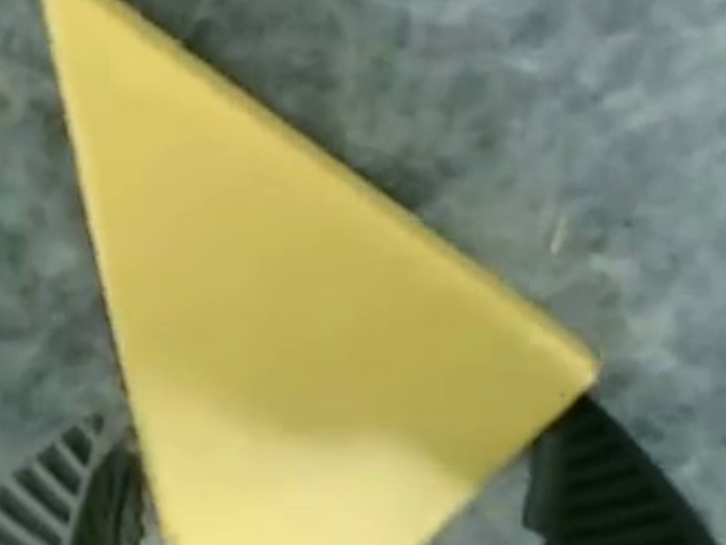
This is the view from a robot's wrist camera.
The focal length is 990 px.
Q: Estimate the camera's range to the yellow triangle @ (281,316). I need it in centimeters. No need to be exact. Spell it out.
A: eleven centimetres
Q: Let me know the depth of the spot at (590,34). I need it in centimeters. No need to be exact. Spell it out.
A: ten centimetres
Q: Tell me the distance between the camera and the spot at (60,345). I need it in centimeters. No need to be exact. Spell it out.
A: eleven centimetres
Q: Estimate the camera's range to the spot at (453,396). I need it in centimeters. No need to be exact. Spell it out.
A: eleven centimetres
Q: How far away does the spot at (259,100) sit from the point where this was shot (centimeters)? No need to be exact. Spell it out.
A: ten centimetres
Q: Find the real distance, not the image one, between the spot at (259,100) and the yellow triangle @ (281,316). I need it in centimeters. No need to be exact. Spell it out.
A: two centimetres
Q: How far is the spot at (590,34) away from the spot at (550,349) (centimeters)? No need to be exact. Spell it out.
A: three centimetres
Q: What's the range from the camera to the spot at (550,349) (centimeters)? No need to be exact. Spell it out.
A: eleven centimetres
